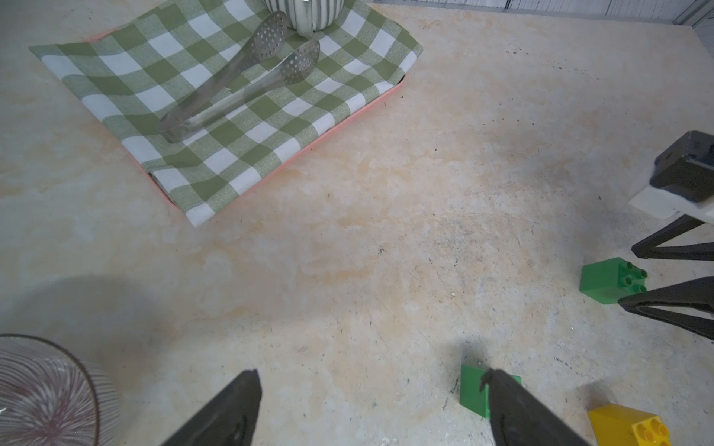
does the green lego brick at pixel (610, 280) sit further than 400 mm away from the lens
No

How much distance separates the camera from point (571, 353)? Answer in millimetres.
About 255 mm

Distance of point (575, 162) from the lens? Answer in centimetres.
About 33.7 cm

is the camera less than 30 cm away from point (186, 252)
Yes

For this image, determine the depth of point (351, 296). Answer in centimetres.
About 23.3 cm

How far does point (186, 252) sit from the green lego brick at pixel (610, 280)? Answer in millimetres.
About 404 mm

